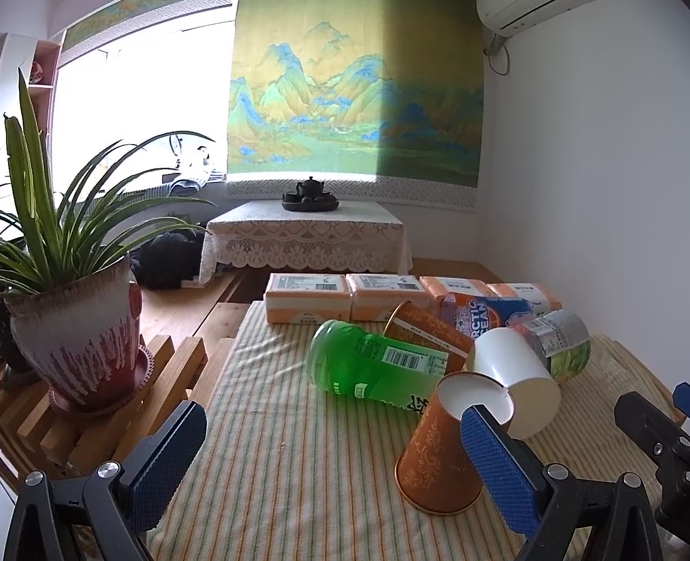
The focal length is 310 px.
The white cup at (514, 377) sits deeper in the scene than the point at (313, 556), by 8 centimeters.
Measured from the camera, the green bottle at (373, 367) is 25 centimeters away.
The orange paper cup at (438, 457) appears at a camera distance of 16 centimeters.
